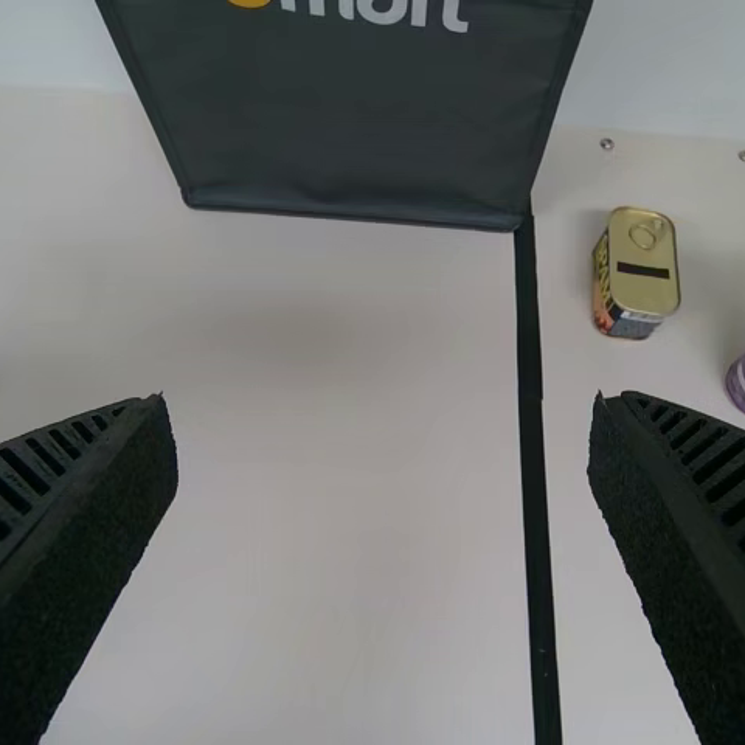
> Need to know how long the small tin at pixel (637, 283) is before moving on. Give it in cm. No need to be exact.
11 cm
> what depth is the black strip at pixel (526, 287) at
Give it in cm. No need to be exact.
52 cm
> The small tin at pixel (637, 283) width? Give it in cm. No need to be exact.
6 cm
